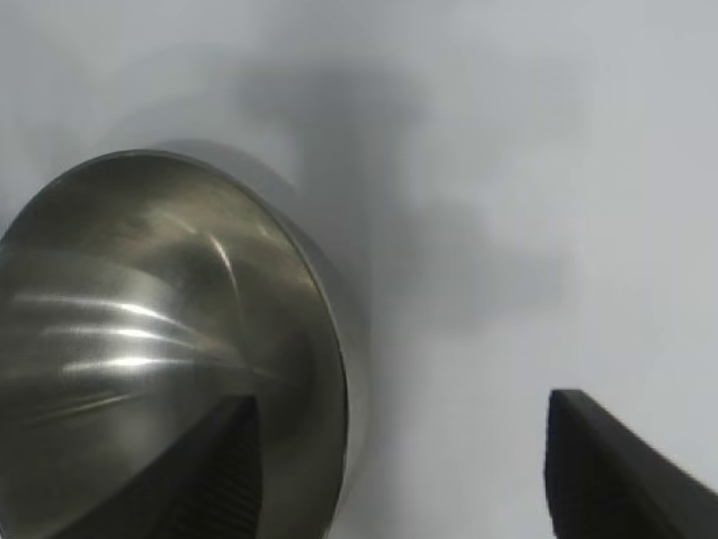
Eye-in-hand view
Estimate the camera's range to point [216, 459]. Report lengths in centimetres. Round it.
10 centimetres
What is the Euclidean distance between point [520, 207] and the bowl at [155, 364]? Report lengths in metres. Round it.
0.19 metres
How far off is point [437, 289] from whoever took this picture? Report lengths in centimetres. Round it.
32 centimetres
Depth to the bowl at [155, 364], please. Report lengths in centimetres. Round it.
35 centimetres
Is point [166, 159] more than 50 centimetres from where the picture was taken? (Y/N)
N
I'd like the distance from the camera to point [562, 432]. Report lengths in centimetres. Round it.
11 centimetres
